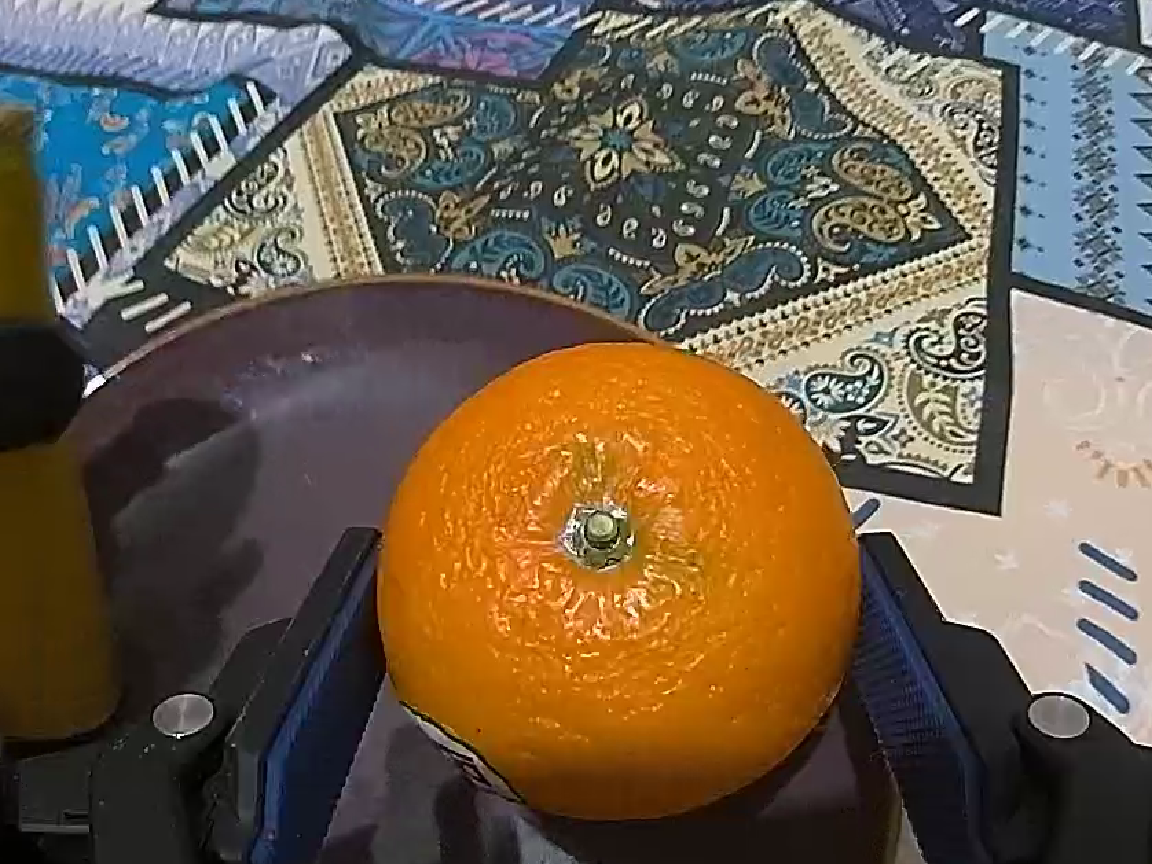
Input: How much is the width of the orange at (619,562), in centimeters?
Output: around 5.8cm
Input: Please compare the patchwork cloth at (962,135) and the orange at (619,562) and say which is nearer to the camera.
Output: the orange
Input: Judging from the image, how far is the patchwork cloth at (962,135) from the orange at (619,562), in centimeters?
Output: around 21.4cm
